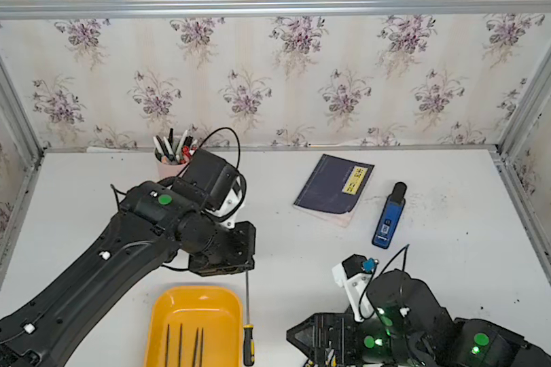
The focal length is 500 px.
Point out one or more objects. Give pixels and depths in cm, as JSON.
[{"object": "blue black handheld device", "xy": [383, 235], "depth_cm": 103.5}, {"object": "dark blue notebook", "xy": [331, 194], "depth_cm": 112.4}]
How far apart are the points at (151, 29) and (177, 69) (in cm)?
10.6
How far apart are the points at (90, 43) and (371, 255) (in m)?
0.746
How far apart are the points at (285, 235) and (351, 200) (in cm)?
16.6
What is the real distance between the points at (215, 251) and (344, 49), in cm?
62.0
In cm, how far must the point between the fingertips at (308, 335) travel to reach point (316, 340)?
10.2
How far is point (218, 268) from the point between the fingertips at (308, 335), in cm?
17.5
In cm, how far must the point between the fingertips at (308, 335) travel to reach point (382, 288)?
19.9
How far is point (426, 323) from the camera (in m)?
0.557
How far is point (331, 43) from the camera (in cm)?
106.3
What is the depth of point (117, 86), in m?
1.133
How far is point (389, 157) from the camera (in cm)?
124.0
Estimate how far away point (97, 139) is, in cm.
124.6
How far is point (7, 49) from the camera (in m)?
1.046
